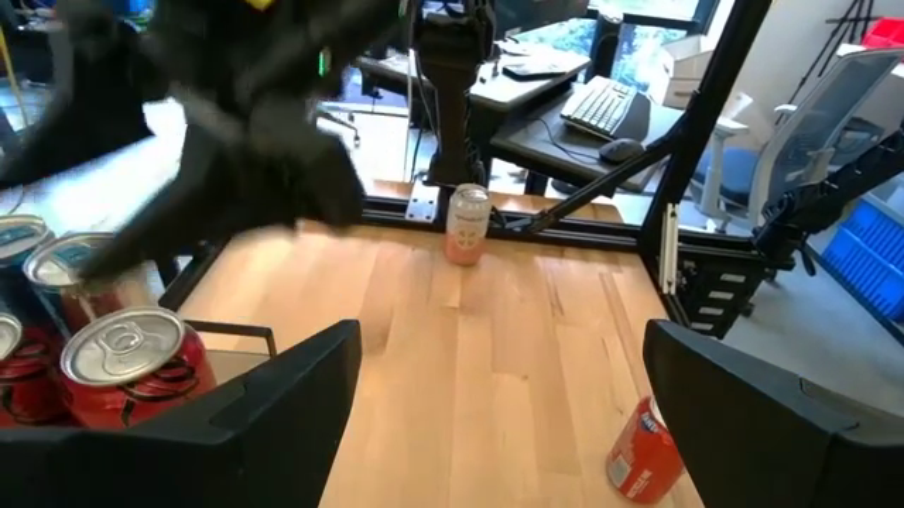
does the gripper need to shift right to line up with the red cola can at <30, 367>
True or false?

false

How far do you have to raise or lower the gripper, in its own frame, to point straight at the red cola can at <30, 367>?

down: 7.3 centimetres

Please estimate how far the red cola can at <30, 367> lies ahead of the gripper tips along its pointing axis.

9.6 centimetres

